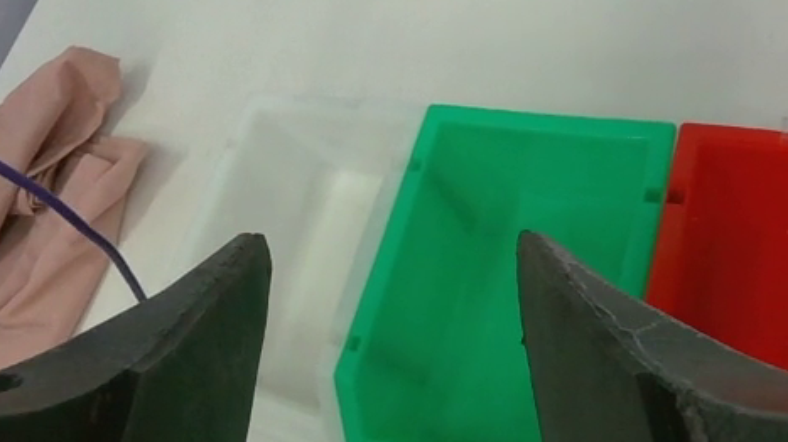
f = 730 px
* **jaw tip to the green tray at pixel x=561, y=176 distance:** 0.235 metres
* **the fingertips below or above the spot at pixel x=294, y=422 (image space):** above
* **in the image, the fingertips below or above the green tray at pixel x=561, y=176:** below
